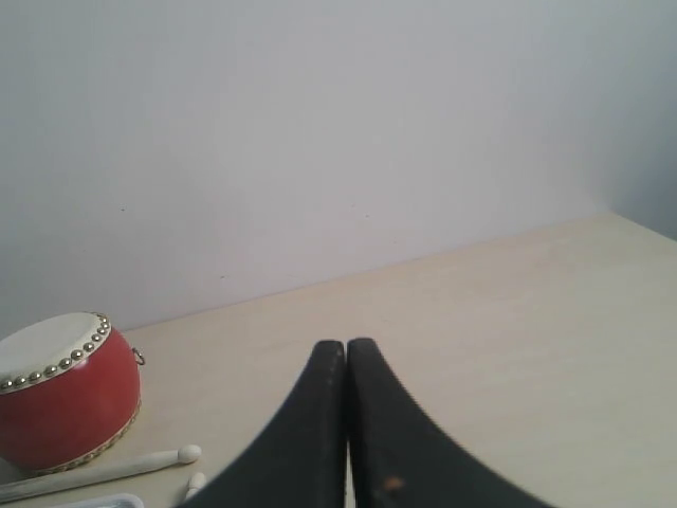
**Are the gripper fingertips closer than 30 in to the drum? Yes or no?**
Yes.

